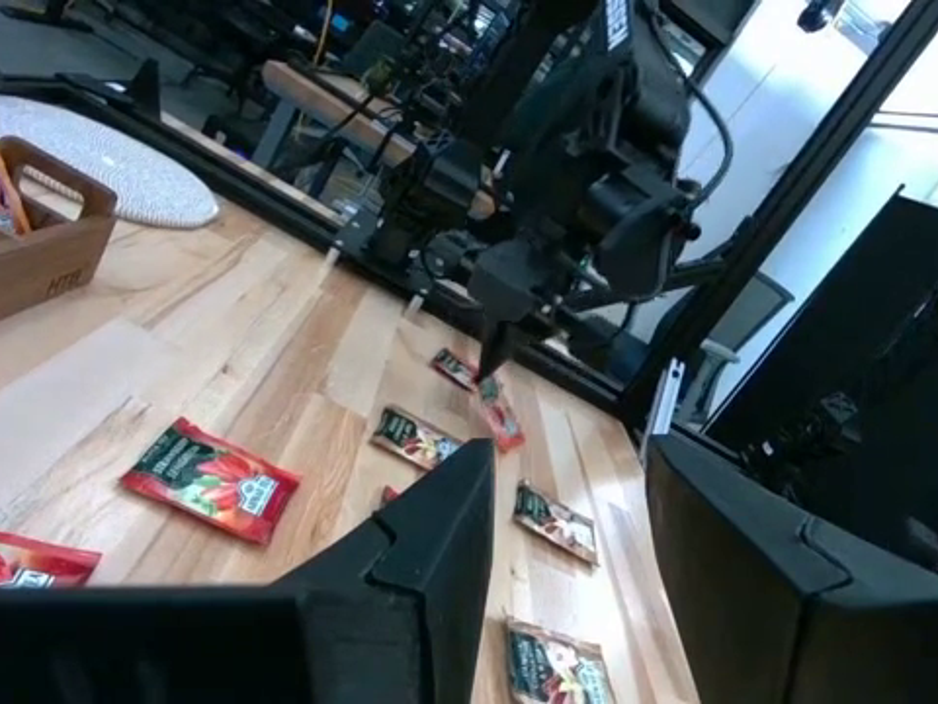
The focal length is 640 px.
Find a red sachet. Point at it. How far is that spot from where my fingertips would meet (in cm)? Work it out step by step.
Where the fingertips would meet: pixel (576, 469), depth ≈ 11.0 cm
Red sachet: pixel (194, 470), depth ≈ 32.7 cm
Forward = object depth - fingertip depth = 32.7 - 11.0 = 21.7 cm
Right of the fingertips ≈ -17.8 cm
Down from the fingertips ≈ 3.9 cm
Straight-line distance = √(forward² + right² + down²) = √(21.7² + (-17.8)² + 3.9²) = 28.3 cm
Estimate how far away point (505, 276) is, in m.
0.47
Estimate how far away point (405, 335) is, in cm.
65.6
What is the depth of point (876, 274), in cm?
228.5
